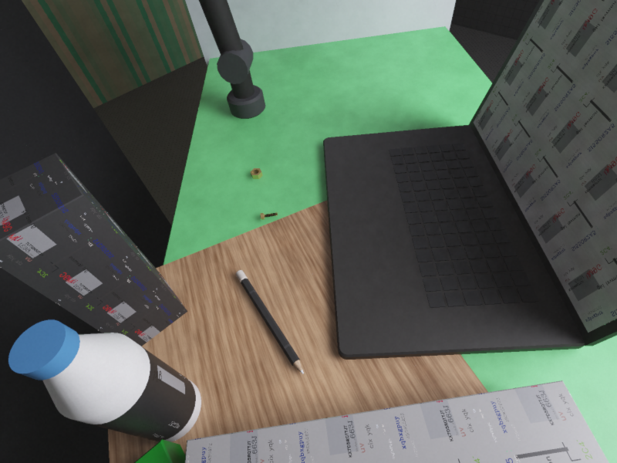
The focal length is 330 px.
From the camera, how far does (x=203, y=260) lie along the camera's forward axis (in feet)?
1.429

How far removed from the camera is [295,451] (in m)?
0.250

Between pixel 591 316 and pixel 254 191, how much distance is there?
0.423 m

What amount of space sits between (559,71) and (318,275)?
1.151 feet

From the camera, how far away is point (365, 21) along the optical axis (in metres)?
0.766

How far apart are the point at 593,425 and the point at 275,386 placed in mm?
283

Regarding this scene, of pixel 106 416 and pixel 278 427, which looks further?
pixel 278 427

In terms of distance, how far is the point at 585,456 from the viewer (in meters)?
0.232

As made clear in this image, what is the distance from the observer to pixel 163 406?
0.863 feet

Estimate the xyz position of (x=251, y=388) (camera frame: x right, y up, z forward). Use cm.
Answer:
(-5.7, -15.7, 33.3)

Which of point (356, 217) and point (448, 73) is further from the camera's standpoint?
point (448, 73)

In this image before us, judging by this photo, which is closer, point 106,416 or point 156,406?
point 106,416

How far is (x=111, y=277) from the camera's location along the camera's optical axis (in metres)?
0.293

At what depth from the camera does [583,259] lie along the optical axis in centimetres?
32.5

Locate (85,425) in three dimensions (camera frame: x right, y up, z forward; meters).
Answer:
(-0.491, -0.426, 0.734)

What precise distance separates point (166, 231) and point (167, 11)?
170.3 centimetres

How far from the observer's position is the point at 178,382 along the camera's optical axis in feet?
0.950
